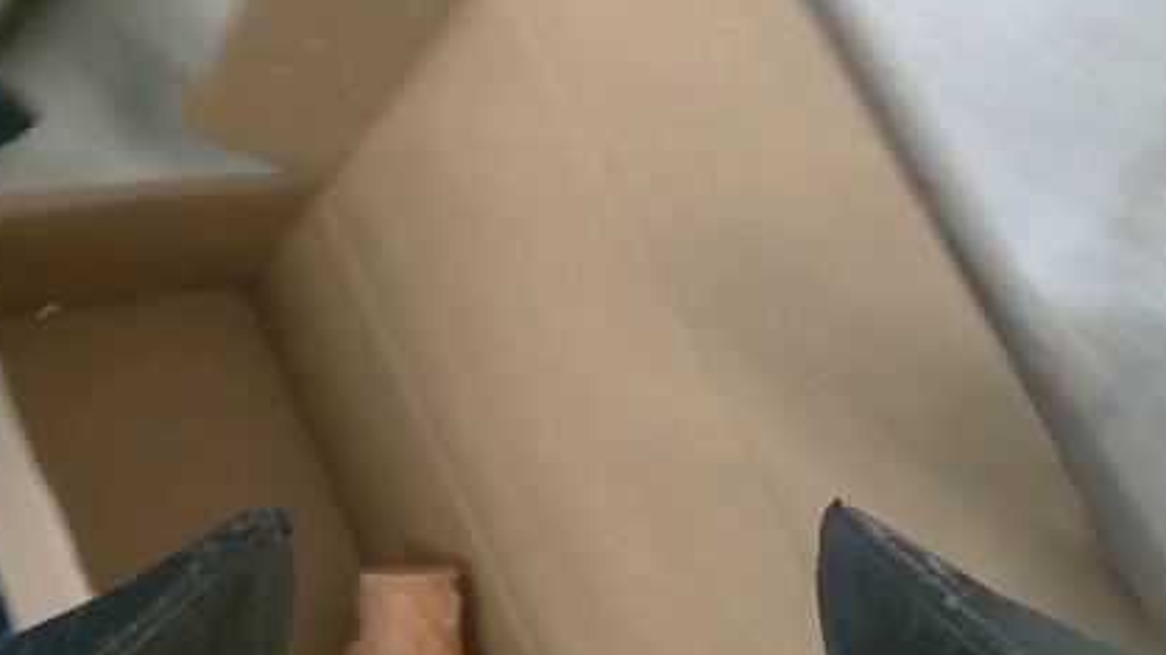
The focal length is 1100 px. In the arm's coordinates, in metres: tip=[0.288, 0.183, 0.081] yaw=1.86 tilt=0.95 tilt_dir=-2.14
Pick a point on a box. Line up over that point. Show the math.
Box: pixel (589, 291)
Where the gripper would land: (809, 431)
Error right in the picture ≈ -0.053 m
Error up in the picture ≈ 0.021 m
Picture right, in the arm's axes = (cos(yaw), sin(yaw)) = (cos(1.86), sin(1.86)) = (-0.285, 0.958)
Picture up, in the arm's axes = (-sin(yaw), cos(yaw)) = (-0.958, -0.285)
Move = error right · picture right + error up · picture up = -0.053 · (-0.285, 0.958) + 0.021 · (-0.958, -0.285) = (-0.005, -0.057) m
Goal = tip + move = (0.288, 0.183) + (-0.005, -0.057) = (0.283, 0.126) m
Distance to move = √((-0.005)² + (-0.057)²) = 0.057 m
Already lined up (within 0.02 m)? 0.057 ≥ 0.02, so no
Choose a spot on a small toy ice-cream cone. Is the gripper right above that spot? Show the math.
Small toy ice-cream cone: pixel (405, 650)
Where the gripper would land: (809, 431)
Error right in the picture ≈ -0.090 m
Error up in the picture ≈ -0.064 m
Picture right, in the arm's axes = (cos(yaw), sin(yaw)) = (cos(1.86), sin(1.86)) = (-0.285, 0.958)
Picture up, in the arm's axes = (-sin(yaw), cos(yaw)) = (-0.958, -0.285)
Move = error right · picture right + error up · picture up = -0.090 · (-0.285, 0.958) + (-0.064) · (-0.958, -0.285) = (0.087, -0.068) m
Goal = tip + move = (0.288, 0.183) + (0.087, -0.068) = (0.375, 0.115) m
Distance to move = √(0.087² + (-0.068)²) = 0.110 m
Lined up (within 0.02 m)? 0.110 ≥ 0.02, so no
